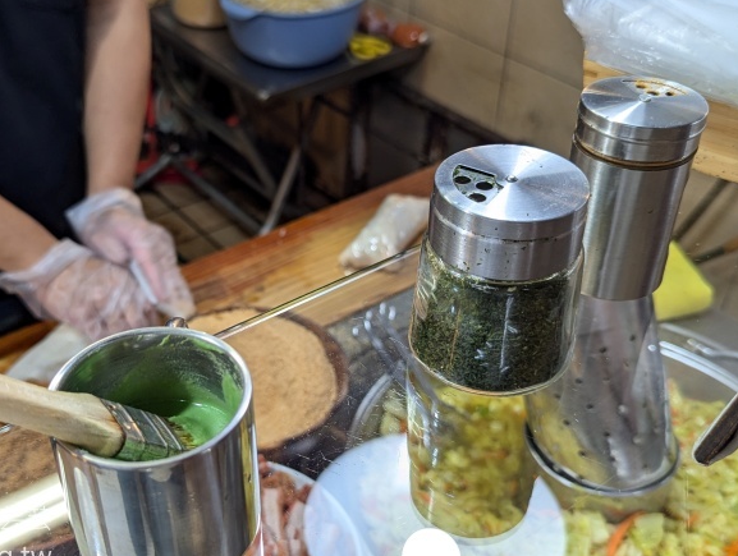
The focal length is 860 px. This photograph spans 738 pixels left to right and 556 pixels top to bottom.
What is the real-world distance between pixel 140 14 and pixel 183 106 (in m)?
1.60

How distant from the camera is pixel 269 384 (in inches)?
35.6

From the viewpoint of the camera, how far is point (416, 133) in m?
2.63

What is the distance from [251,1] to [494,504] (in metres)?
1.85

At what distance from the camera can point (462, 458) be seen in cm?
83

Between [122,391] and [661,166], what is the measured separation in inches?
18.3

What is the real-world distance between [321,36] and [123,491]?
1926 millimetres

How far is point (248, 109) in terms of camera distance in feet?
10.7

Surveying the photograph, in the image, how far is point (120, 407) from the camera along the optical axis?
57 centimetres

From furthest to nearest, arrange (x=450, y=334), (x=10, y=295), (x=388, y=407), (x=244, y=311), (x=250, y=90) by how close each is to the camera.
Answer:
(x=250, y=90) > (x=10, y=295) > (x=244, y=311) > (x=388, y=407) > (x=450, y=334)

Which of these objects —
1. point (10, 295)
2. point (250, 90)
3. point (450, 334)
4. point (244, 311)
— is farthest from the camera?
point (250, 90)

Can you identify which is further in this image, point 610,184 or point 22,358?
point 22,358

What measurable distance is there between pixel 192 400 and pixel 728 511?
1.85ft

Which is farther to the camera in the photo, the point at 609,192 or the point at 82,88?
the point at 82,88

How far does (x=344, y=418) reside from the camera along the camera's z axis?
0.87 metres

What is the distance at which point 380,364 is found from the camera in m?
0.93

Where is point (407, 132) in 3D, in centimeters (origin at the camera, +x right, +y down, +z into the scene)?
(11, -44, 267)

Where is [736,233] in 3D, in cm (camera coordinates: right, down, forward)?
(45, -5, 110)

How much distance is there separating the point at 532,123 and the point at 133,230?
1.11 meters

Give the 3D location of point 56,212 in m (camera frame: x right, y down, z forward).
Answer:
(-0.63, -0.13, 1.69)

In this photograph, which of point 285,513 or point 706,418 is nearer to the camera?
point 285,513

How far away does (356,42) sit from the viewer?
8.10 feet

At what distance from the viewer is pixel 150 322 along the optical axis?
142 centimetres
